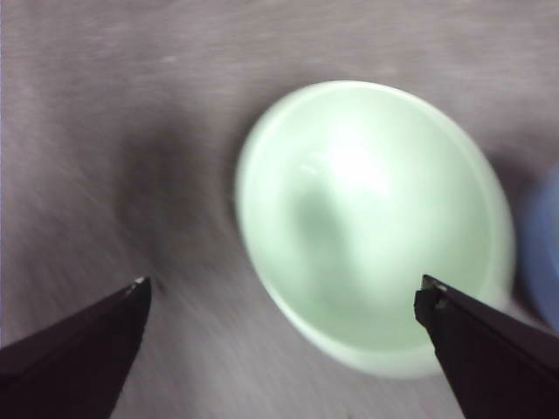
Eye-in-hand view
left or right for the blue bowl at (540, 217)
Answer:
right
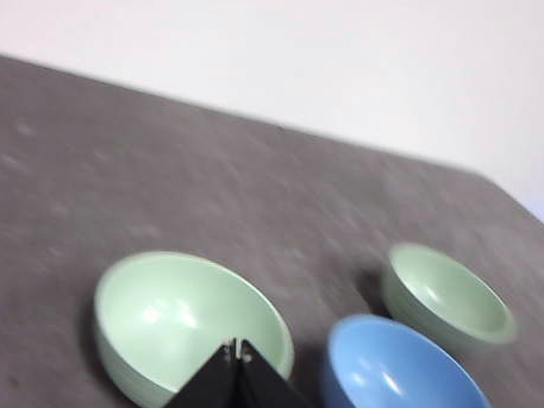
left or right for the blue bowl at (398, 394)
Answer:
right
